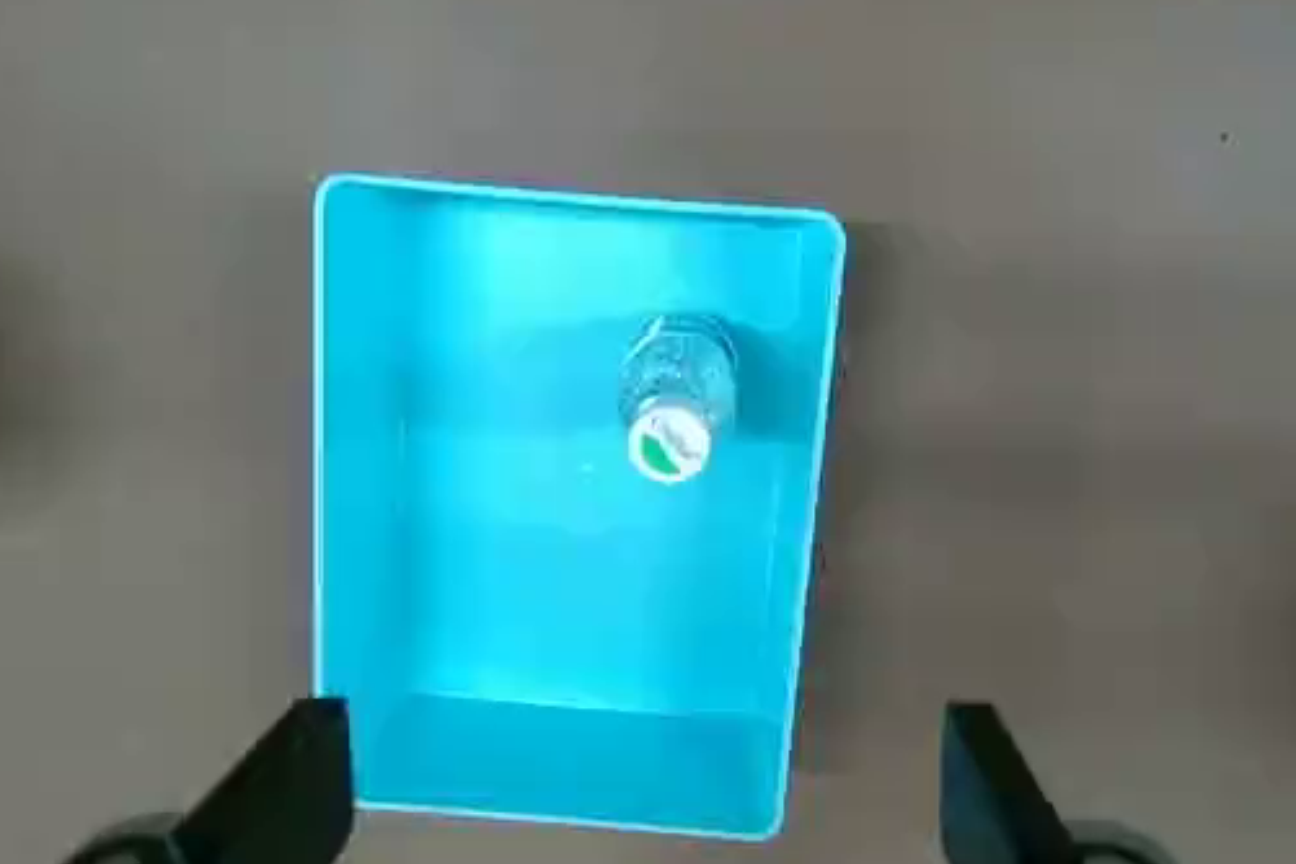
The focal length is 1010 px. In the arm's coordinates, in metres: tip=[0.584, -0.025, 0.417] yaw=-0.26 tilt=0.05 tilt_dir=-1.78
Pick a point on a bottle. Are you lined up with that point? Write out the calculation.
Bottle: pixel (681, 363)
Spot straight below the gripper: (693, 414)
Error right in the picture ≈ -0.007 m
Error up in the picture ≈ 0.012 m
Picture right, in the arm's axes = (cos(yaw), sin(yaw)) = (cos(-0.26), sin(-0.26)) = (0.966, -0.257)
Picture up, in the arm's axes = (-sin(yaw), cos(yaw)) = (0.257, 0.966)
Move = error right × picture right + error up × picture up = -0.007 × (0.966, -0.257) + 0.012 × (0.257, 0.966) = (-0.004, 0.013) m
Goal = tip + move = (0.584, -0.025) + (-0.004, 0.013) = (0.580, -0.012) m
Distance to move = √((-0.004)² + 0.013²) = 0.014 m
Lined up (within 0.02 m)? 0.014 < 0.02, so yes
